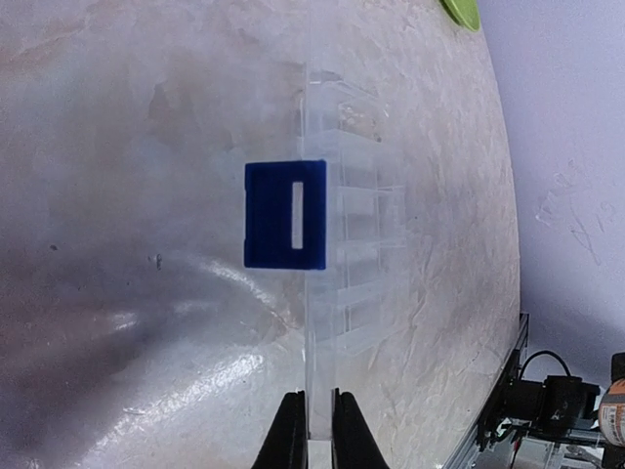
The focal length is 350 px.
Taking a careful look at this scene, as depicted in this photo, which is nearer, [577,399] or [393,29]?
[393,29]

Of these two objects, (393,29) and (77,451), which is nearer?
(77,451)

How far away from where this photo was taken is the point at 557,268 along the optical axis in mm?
536

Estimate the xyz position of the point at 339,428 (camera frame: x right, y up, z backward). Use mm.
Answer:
(6, -45, -72)

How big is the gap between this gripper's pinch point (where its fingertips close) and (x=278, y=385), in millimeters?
59

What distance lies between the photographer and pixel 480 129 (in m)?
0.37

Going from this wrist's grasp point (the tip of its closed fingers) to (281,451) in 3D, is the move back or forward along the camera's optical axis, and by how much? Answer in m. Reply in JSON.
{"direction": "back", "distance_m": 0.031}

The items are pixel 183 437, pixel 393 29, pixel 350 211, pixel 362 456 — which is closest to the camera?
pixel 362 456

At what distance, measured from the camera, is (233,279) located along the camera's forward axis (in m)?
0.13

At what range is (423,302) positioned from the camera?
24.6cm

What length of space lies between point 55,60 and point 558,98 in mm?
665

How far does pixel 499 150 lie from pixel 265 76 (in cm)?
41.1

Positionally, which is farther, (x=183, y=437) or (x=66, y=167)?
(x=183, y=437)

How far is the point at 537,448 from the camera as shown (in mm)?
634

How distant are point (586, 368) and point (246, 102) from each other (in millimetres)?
770

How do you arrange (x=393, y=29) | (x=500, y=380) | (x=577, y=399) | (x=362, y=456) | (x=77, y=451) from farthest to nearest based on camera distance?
(x=500, y=380)
(x=577, y=399)
(x=393, y=29)
(x=77, y=451)
(x=362, y=456)

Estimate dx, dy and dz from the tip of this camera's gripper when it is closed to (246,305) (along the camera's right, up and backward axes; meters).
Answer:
(-0.029, 0.022, -0.043)

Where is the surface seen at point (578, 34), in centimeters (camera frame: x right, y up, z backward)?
(45.8, 34.6, -39.9)

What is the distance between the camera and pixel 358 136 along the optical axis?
0.629 feet

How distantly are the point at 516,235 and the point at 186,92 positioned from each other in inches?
20.96

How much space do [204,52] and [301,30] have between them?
0.06m

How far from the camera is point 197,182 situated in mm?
122

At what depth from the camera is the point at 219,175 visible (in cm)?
12.9

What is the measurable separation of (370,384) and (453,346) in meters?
0.14

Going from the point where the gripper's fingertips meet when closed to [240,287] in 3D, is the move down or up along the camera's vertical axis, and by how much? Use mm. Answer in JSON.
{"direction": "up", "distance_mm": 30}

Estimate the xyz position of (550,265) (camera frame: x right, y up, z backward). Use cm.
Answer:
(44.6, -5.7, -54.5)

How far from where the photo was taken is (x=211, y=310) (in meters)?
0.12
